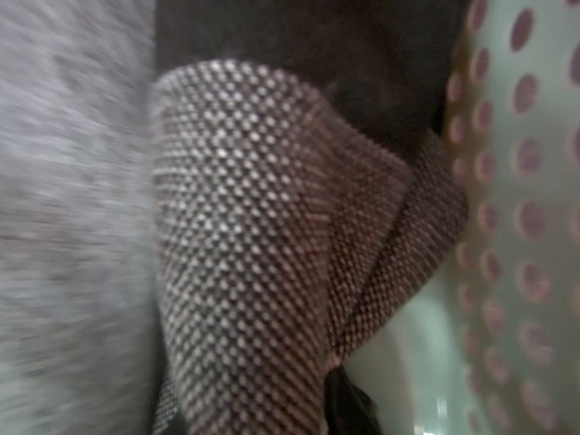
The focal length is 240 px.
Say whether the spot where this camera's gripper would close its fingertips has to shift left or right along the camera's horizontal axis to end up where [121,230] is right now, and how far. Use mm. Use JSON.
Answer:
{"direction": "left", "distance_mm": 51}

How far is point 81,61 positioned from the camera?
0.07 meters

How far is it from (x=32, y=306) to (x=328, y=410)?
8.8 cm

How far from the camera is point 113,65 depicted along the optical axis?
0.07 meters

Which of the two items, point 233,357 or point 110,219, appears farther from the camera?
point 110,219

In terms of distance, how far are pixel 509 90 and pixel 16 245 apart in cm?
13.9

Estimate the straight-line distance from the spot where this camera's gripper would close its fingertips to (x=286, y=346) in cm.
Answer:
4.5

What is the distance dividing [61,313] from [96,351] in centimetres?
1.7

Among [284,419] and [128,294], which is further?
[128,294]

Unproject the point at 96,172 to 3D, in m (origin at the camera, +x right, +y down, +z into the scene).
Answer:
(-0.063, -0.014, 0.074)

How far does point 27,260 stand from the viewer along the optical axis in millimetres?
65

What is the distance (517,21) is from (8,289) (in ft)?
0.49

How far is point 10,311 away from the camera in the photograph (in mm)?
63

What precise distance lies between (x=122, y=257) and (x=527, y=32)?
0.13m

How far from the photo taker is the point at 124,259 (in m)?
0.08

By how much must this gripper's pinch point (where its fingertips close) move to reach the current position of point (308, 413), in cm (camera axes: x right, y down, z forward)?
(1.3, -0.8, -3.9)

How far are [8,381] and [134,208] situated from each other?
56mm

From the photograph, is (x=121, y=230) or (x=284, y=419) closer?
(x=284, y=419)

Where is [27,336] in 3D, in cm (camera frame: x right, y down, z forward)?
(-7.7, 3.2, 6.4)

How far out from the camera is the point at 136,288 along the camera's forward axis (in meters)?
0.09

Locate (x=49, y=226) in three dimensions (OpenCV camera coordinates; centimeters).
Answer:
(-7.3, 0.3, 6.7)

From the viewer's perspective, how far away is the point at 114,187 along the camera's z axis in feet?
0.26

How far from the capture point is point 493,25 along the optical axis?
6.8 centimetres

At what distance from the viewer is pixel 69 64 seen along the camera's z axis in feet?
0.22
